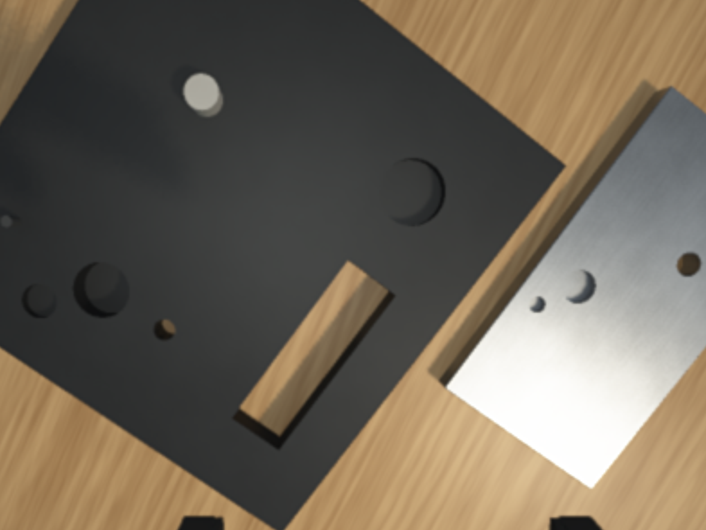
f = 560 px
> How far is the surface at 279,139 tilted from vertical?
90°.
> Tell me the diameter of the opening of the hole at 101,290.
2.6 cm.
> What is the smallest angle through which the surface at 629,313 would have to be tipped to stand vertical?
90°.
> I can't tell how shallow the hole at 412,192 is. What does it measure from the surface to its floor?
0.8 cm.
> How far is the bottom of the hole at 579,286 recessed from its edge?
0.5 cm.
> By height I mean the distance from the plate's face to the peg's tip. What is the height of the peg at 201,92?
1.4 cm.
